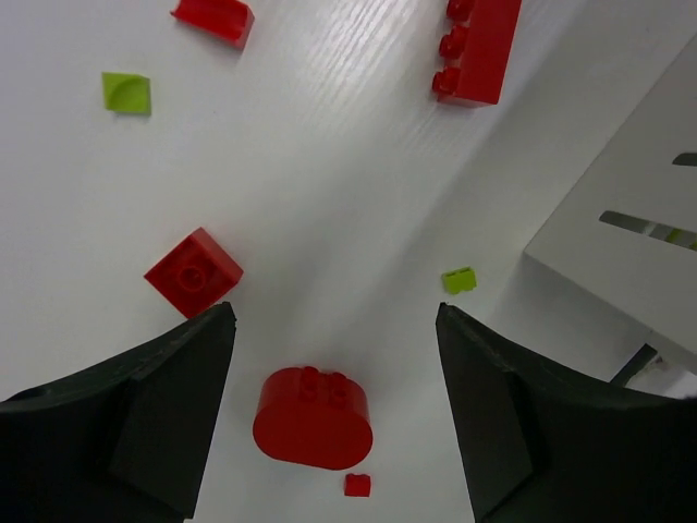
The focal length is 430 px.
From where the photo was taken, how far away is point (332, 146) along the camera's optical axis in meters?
0.21

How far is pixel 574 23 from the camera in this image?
20.0cm

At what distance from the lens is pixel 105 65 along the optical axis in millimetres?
193

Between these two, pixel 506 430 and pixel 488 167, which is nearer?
pixel 506 430

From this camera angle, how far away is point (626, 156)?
198 mm

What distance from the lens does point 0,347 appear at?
0.23m

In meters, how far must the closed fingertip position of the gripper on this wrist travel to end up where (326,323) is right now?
0.09

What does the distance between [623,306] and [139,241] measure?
218 mm

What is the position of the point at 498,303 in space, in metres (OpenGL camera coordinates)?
(0.082, -0.023, -0.239)

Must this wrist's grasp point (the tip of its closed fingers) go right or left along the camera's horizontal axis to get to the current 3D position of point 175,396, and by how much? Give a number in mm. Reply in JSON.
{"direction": "left", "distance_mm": 36}

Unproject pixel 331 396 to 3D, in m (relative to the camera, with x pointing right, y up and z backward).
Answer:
(-0.011, -0.070, -0.222)

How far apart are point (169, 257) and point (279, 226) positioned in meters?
0.06

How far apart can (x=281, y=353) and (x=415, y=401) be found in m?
0.09

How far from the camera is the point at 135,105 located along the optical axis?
0.637 ft

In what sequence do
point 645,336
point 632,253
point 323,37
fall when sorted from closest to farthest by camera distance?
point 632,253 → point 323,37 → point 645,336

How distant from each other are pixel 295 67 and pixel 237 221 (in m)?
0.08

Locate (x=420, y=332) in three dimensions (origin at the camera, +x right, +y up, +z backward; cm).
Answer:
(3.9, -4.0, -24.2)

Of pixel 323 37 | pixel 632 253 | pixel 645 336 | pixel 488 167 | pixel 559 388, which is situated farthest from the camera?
pixel 645 336

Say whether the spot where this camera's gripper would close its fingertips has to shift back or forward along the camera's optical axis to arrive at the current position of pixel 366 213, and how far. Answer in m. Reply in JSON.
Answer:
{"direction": "forward", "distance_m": 0.071}

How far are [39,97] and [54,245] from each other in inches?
2.79

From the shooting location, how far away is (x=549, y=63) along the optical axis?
0.672ft

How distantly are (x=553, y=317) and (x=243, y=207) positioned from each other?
0.601ft

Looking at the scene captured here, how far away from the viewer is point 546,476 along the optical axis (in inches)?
2.68

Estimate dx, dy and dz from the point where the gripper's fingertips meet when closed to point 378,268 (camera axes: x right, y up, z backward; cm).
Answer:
(2.1, 1.5, -8.0)

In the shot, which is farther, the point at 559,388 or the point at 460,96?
the point at 460,96

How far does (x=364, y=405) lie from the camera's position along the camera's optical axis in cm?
23.6
